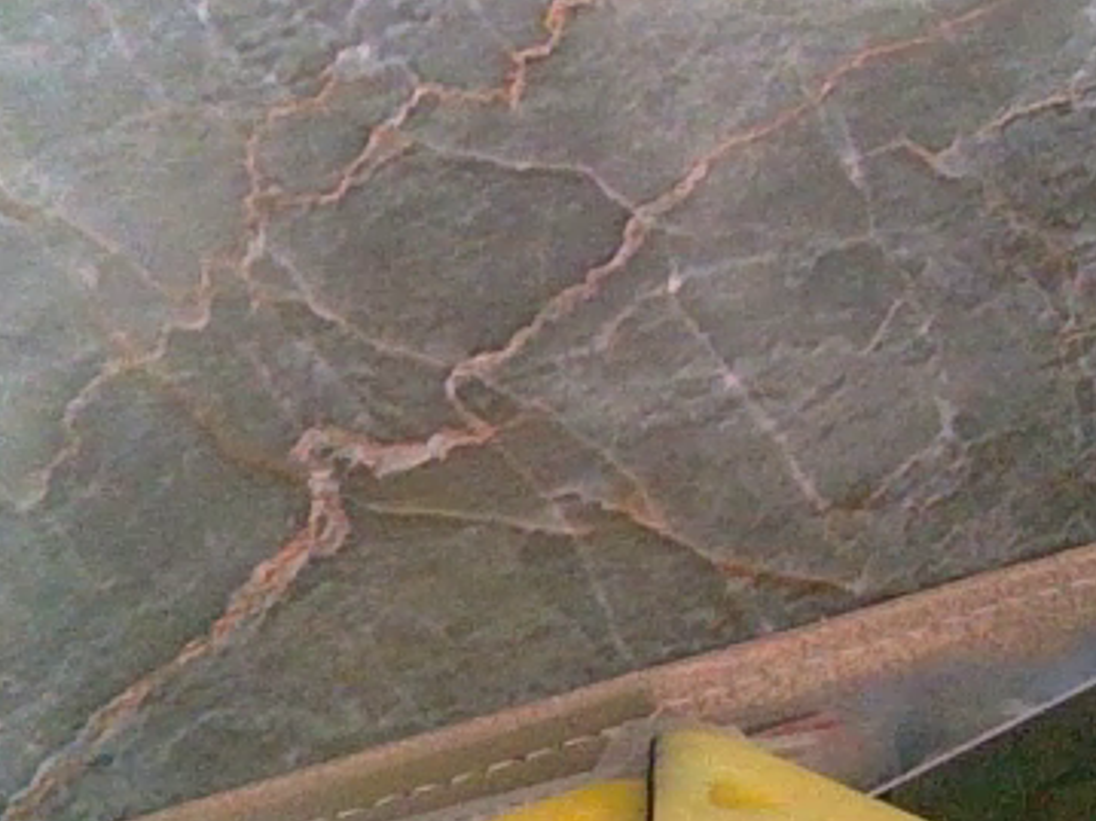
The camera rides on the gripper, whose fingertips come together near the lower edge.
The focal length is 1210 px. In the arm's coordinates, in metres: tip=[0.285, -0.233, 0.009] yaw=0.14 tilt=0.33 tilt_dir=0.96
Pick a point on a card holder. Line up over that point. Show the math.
Card holder: at (590, 734)
Spot straight below the gripper: (635, 758)
Error right in the image ≈ -0.005 m
Error up in the image ≈ 0.004 m
Image right, in the arm's axes = (cos(yaw), sin(yaw)) = (cos(0.14), sin(0.14)) = (0.990, 0.140)
Image up, in the arm's axes = (-sin(yaw), cos(yaw)) = (-0.140, 0.990)
Move = error right · image right + error up · image up = -0.005 · (0.990, 0.140) + 0.004 · (-0.140, 0.990) = (-0.006, 0.003) m
New position = tip + move = (0.285, -0.233) + (-0.006, 0.003) = (0.279, -0.230) m
Distance to move = √((-0.006)² + 0.003²) = 0.007 m
Lined up before the move (within 0.02 m)? 0.007 < 0.02, so yes
